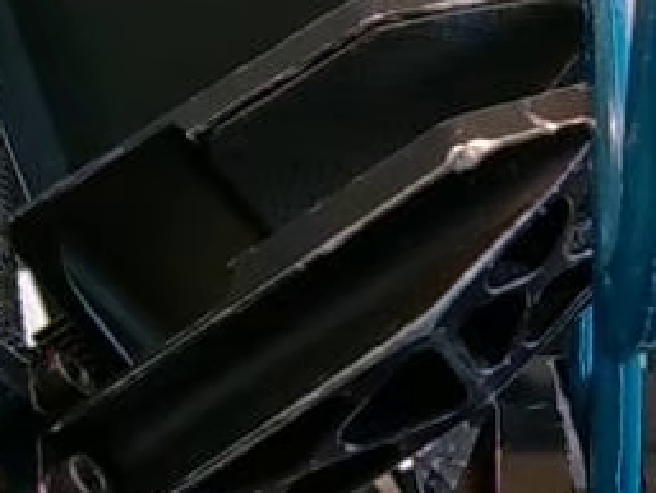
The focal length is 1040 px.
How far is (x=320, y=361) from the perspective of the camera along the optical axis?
0.328ft

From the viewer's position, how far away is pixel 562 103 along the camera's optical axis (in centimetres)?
9.5

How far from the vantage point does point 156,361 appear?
0.107 metres

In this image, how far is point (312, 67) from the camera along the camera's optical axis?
0.113 m

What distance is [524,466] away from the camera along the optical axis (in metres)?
0.079

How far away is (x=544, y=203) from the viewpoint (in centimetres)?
9.0

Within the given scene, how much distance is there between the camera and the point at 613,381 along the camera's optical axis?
0.248 feet

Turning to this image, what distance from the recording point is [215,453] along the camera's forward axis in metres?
0.101

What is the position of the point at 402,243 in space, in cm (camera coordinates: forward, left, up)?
(9.4, -0.7, 0.0)

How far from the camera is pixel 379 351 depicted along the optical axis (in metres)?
0.098
